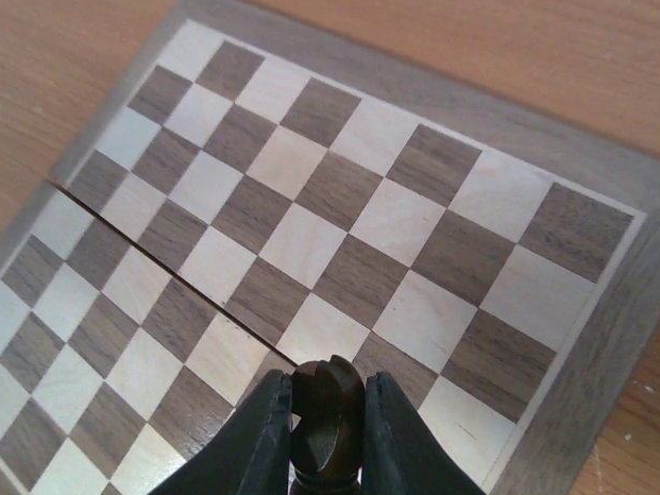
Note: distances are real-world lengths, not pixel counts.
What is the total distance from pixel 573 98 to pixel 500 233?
88mm

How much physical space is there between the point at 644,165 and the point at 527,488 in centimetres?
12.8

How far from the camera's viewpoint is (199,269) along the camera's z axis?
0.194 meters

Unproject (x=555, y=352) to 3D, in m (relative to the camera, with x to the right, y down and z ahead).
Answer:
(0.082, 0.038, 0.151)

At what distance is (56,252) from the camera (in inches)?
8.57

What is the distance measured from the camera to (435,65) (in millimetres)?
221

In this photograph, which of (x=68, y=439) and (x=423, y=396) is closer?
(x=423, y=396)

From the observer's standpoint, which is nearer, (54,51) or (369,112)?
(369,112)

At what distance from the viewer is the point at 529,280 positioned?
159 millimetres

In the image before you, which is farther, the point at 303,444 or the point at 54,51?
the point at 54,51

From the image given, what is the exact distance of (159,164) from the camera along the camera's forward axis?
21.7 centimetres

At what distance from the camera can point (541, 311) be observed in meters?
0.155

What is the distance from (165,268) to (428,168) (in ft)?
0.431

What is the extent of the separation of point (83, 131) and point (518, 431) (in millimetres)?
263

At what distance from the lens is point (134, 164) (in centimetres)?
22.1

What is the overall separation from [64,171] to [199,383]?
0.148 m

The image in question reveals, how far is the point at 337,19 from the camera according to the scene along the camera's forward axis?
244mm

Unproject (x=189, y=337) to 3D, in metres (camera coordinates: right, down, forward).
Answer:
(-0.063, 0.041, 0.187)

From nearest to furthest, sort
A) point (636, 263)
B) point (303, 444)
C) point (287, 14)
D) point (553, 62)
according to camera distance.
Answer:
point (303, 444), point (636, 263), point (553, 62), point (287, 14)

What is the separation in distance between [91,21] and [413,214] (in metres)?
0.285

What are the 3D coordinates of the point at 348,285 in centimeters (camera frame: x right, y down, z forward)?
(0.8, 1.6, 17.5)

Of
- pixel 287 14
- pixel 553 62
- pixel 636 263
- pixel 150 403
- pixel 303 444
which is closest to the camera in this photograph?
pixel 303 444

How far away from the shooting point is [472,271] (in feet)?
0.542
